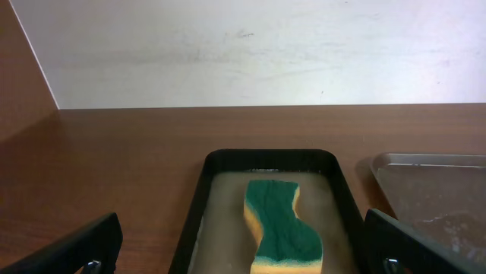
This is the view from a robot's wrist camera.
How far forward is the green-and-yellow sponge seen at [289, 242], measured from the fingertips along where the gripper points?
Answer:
0.102 m
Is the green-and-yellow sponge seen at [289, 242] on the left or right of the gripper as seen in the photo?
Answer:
right
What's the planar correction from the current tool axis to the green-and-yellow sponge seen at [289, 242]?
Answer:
0.046 m to the right, 0.128 m down
